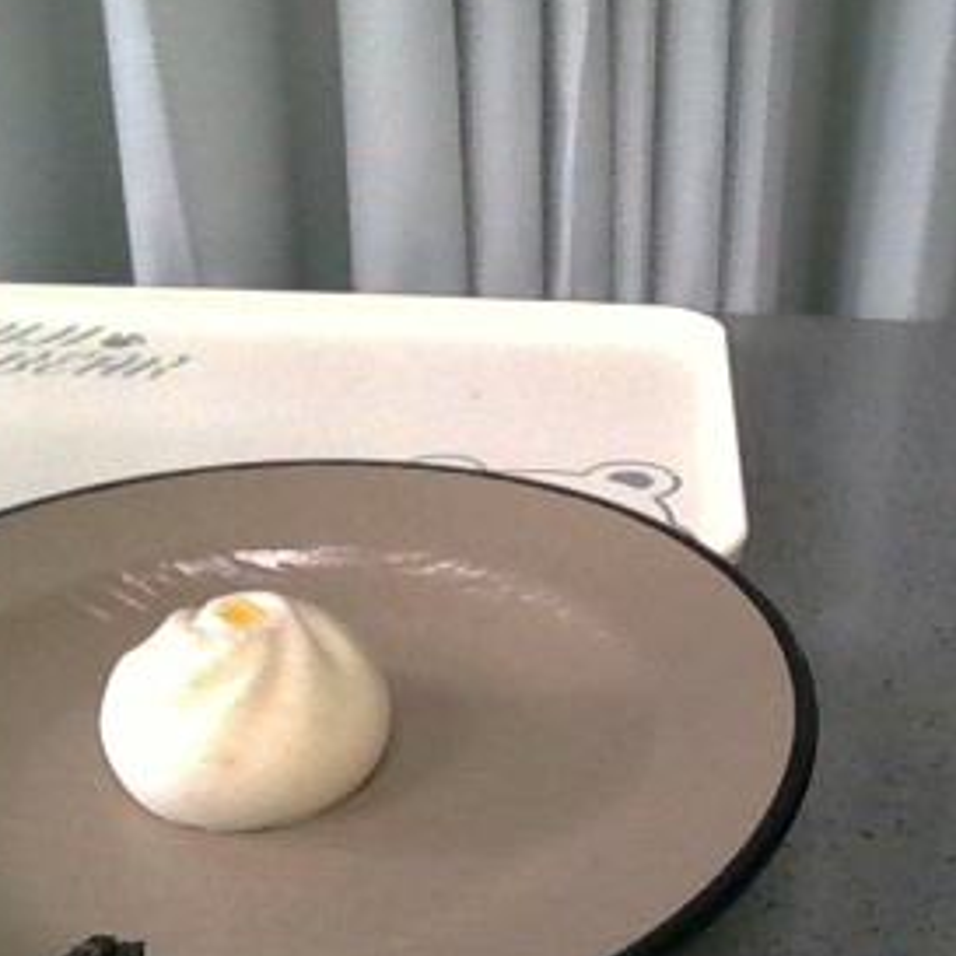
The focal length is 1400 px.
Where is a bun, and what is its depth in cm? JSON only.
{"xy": [246, 716], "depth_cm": 26.9}
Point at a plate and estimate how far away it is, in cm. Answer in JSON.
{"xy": [607, 789], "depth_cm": 28.7}
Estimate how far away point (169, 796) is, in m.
0.28
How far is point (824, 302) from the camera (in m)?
0.72
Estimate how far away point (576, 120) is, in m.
0.64
